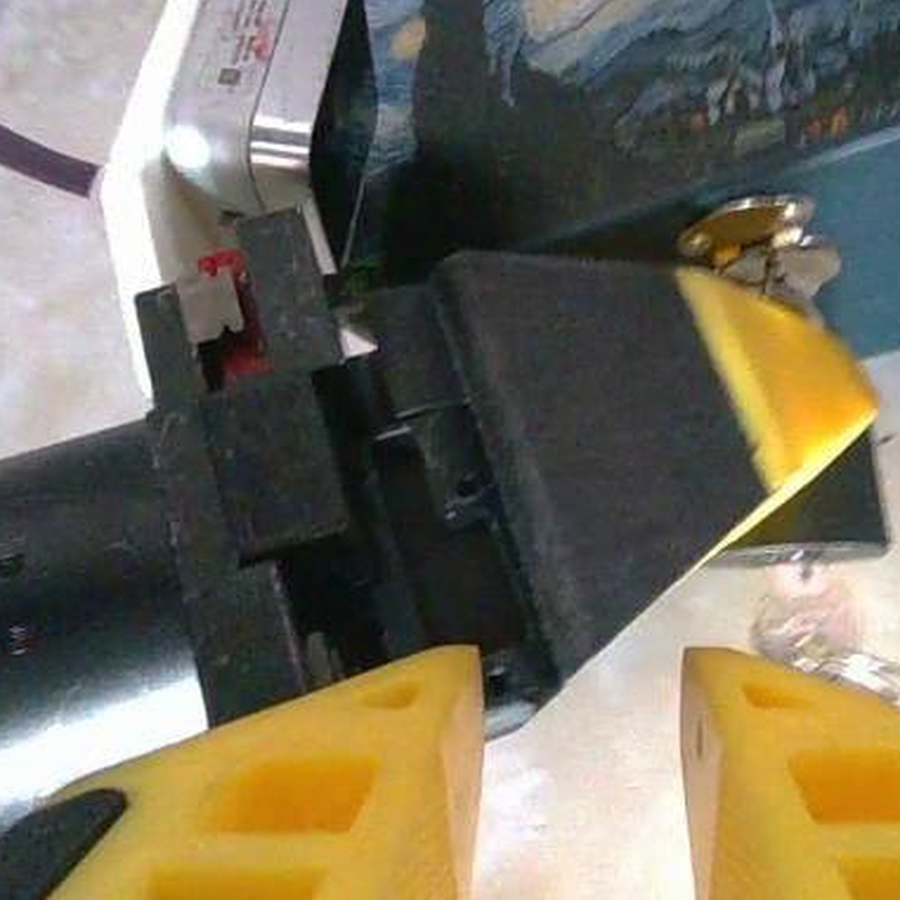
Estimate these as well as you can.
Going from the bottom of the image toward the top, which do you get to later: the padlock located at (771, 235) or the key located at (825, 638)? the padlock
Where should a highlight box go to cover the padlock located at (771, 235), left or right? right
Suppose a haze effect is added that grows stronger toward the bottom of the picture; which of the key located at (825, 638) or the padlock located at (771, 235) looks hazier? the key
